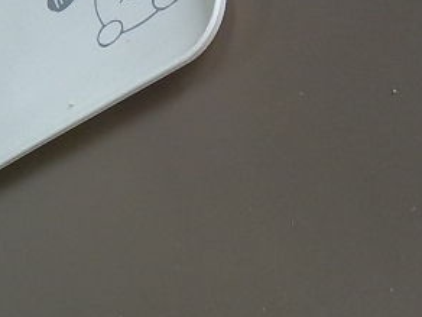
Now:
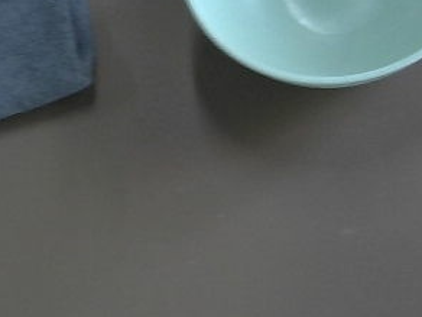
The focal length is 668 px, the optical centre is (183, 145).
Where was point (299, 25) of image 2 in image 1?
out of view
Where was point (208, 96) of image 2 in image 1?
out of view
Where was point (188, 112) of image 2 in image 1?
out of view
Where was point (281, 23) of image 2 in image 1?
out of view
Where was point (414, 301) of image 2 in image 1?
out of view
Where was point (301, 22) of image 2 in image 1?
out of view
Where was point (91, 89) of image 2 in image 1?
out of view
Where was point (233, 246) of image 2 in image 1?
out of view
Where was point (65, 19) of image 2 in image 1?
out of view
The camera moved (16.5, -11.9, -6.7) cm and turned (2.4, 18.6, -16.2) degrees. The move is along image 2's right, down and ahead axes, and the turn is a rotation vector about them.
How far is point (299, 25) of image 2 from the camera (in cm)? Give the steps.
Match in image 1: out of view, so can't triangulate
Depth ~ 31.3 cm
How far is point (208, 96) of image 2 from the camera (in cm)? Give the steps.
Match in image 1: out of view, so can't triangulate
Depth ~ 33.6 cm
